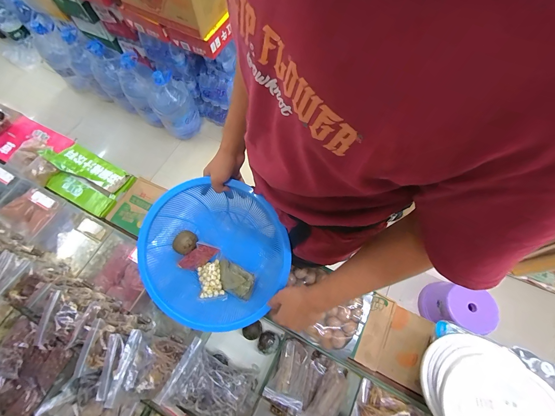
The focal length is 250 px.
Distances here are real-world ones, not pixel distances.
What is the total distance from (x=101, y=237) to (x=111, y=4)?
3.749ft

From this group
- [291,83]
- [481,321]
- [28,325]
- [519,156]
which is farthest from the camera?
[481,321]

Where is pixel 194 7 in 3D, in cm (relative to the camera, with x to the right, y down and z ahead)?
(-32.4, -78.1, 96.0)

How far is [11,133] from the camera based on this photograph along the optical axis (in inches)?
36.74

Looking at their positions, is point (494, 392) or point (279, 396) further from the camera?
point (279, 396)

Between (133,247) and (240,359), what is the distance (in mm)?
445

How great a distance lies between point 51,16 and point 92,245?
1.534 meters

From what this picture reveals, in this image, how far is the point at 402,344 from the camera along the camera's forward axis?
0.671 m

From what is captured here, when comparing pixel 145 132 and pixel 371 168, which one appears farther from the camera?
pixel 145 132

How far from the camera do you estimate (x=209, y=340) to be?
69.6cm

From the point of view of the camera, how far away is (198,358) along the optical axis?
57.5 centimetres

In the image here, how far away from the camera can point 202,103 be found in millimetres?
1603

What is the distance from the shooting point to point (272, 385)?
60.6cm

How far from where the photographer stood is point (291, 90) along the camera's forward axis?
0.222 m

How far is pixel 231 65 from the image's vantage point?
1.305 m

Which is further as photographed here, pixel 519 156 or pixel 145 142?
pixel 145 142

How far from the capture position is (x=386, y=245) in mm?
392

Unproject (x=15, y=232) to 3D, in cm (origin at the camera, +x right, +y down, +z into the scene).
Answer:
(-80.4, 7.4, 75.4)

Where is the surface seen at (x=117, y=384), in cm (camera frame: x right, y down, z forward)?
(-31.8, 35.2, 49.1)

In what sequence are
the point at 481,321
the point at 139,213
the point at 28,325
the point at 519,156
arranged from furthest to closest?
the point at 481,321
the point at 139,213
the point at 28,325
the point at 519,156

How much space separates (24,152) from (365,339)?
1.261m

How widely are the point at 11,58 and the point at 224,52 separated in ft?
5.910

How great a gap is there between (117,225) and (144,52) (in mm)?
1224
